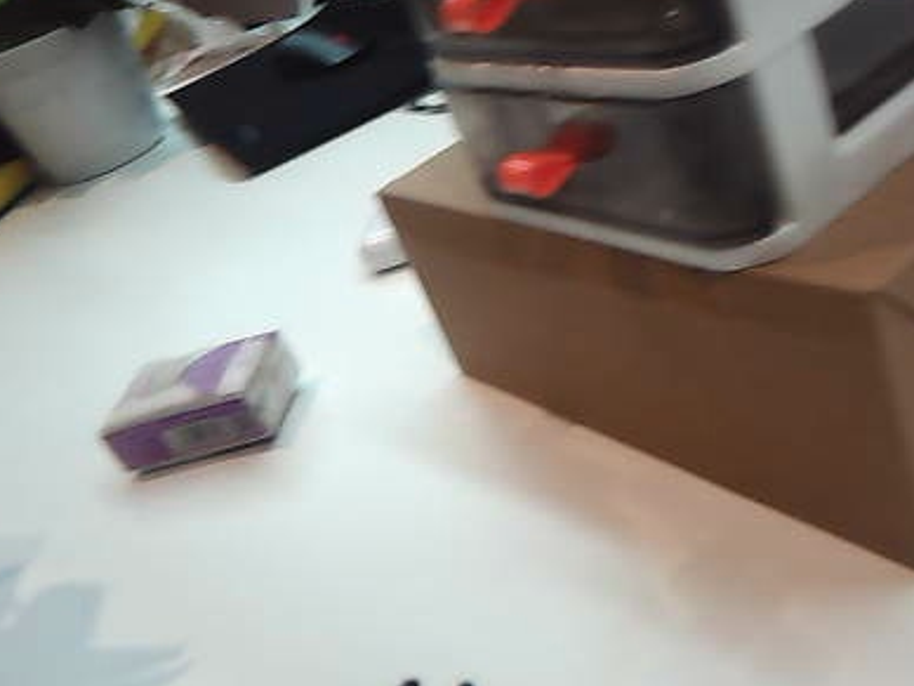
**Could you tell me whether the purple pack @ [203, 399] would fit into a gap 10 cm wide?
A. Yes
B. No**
A

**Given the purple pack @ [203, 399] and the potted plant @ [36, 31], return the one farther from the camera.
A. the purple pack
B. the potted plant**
B

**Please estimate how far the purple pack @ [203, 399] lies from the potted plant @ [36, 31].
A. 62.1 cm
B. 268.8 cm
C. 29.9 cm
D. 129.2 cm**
A

